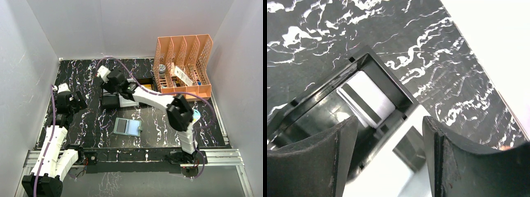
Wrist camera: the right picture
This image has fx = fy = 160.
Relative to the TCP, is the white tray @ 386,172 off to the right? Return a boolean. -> false
